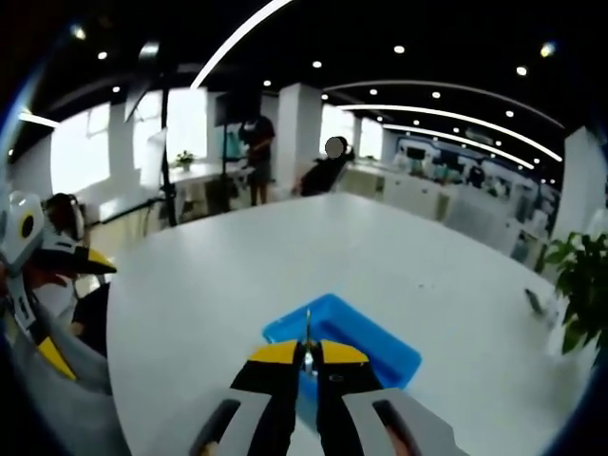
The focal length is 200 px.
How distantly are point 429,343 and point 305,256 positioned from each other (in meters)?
0.347

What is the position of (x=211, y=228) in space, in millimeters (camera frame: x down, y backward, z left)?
(-44, -610, 316)

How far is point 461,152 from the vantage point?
11.683 feet

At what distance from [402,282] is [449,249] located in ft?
1.132

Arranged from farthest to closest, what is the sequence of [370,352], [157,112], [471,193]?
[157,112]
[471,193]
[370,352]

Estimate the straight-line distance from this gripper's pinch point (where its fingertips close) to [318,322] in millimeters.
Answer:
182

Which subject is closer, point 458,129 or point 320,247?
point 320,247

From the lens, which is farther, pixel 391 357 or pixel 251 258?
pixel 251 258

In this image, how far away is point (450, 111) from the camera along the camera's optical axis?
112.15 inches

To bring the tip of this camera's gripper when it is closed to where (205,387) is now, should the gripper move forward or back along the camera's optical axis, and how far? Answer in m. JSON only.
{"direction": "forward", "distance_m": 0.059}

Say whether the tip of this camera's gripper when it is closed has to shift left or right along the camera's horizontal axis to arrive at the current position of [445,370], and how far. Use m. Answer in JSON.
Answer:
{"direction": "right", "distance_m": 0.211}

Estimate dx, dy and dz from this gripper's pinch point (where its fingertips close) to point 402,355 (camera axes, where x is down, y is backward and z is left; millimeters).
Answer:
(87, -85, -120)

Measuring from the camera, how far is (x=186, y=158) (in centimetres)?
231.3

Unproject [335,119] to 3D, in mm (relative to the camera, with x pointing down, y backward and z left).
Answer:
(-3089, -4358, -719)

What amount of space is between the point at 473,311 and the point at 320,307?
1.179ft

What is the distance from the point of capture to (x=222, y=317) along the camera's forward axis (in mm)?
300

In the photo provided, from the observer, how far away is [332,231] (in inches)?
25.49

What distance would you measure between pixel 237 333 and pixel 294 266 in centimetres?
21.4

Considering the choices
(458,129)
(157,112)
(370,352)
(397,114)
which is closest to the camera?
(370,352)

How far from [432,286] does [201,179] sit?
2.023m

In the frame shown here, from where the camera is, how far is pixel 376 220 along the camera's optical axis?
0.771 m

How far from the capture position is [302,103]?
3.035 m

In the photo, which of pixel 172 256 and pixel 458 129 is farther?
pixel 458 129

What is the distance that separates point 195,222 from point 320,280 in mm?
515

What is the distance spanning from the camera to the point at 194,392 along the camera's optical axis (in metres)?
0.172

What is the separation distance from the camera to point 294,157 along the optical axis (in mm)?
3486

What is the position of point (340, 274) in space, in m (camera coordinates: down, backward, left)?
(0.072, -0.440, -0.074)
